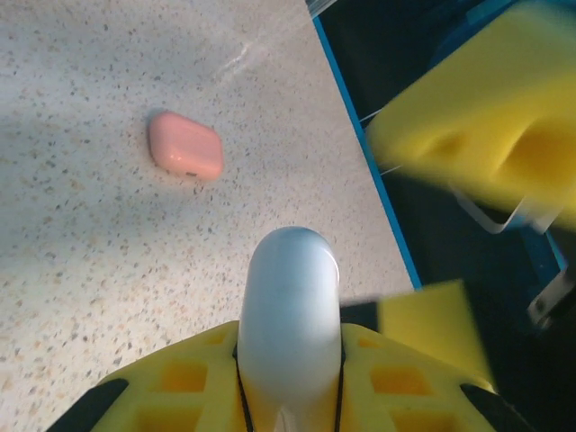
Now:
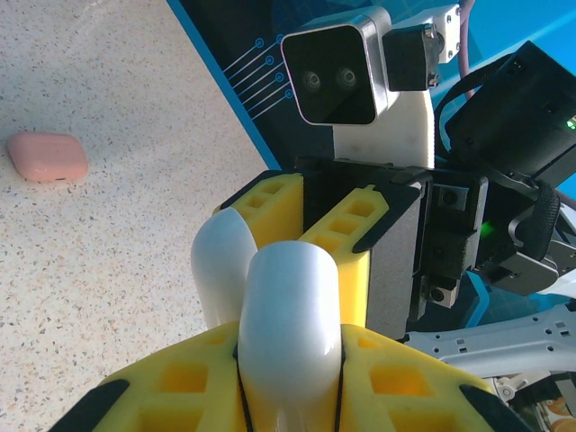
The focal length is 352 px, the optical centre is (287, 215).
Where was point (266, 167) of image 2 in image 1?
[391, 230]
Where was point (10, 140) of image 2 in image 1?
[154, 118]
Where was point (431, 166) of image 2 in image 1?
out of view
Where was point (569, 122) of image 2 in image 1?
out of view
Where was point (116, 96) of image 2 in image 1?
[262, 111]
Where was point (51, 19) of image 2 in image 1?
[223, 27]
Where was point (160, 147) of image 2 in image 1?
[293, 174]
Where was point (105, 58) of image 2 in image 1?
[260, 74]
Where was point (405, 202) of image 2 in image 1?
moved
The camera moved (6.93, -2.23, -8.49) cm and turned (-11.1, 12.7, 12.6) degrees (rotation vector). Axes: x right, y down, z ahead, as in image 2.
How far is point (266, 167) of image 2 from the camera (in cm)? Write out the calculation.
Match in image 1: (391, 230)
Lens distortion: small
Corrected for the turn = (391, 230) rotated by (11.1, -12.7, -12.6) degrees = (305, 148)
Shift in x = 305 - 266 = 39 px
Pixels from centre = 305 - 287 = 18 px
Depth = (focal length * move right - pixels from centre * move ahead) / shift = (352 * 6.93 - 18 * (-8.49)) / 39 = (2439.36 - (-152.82)) / 39 = 2592.18 / 39 = 66.5 cm
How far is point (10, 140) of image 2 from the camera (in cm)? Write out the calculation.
Match in image 1: (154, 118)
Lens distortion: small
Corrected for the turn = (154, 118) rotated by (11.1, -12.7, -12.6) degrees = (9, 70)
Shift in y = 70 - 140 = -70 px
Pixels from centre = 70 - 215 = -145 px
Depth = (focal length * move down - pixels from centre * move ahead) / shift = (352 * (-2.23) - (-145) * (-8.49)) / (-70) = (-784.96 - 1231.05) / (-70) = -2016.01 / (-70) = 28.8 cm
